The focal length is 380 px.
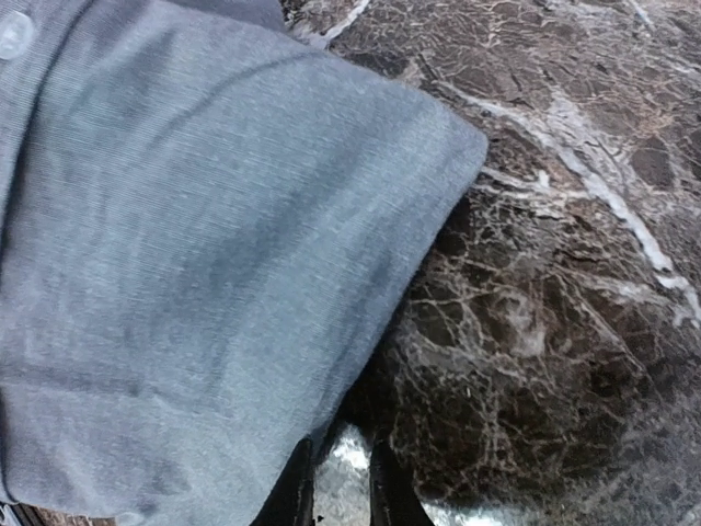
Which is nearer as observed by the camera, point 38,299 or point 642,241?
point 642,241

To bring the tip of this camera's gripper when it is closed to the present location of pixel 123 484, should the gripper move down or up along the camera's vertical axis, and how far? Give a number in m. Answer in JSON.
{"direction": "down", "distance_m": 0.042}

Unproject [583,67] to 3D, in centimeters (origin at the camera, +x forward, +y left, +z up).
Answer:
(9.3, -7.9, 6.4)

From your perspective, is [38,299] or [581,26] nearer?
[581,26]

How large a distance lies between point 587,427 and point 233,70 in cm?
15.6

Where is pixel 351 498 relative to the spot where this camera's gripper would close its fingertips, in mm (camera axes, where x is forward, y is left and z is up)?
(16, -3, -27)

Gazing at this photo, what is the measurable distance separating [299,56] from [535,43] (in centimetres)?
7.9

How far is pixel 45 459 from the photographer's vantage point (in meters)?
0.126

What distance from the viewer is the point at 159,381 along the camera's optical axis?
12.0 cm

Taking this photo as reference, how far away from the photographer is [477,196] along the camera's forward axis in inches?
4.10

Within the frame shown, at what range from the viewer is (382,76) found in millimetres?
117

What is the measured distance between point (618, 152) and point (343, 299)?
9.5cm

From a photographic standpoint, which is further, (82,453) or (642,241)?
(82,453)

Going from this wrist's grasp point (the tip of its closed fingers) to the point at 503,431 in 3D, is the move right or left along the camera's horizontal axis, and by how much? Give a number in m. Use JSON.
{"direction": "right", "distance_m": 0.048}

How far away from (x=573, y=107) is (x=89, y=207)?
0.170m

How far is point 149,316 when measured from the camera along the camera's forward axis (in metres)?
0.117

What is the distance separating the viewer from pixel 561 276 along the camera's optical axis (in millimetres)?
94

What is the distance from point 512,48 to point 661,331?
3.97 inches

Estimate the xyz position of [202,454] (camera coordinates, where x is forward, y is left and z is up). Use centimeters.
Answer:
(11.8, 5.0, -6.9)

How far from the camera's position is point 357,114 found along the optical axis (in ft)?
0.337

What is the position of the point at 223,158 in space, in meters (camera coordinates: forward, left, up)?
(0.108, 0.035, 0.032)

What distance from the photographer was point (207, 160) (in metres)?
0.108

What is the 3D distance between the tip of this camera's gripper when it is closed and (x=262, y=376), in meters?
0.035

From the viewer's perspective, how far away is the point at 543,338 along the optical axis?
9.5cm

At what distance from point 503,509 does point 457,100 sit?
130 mm
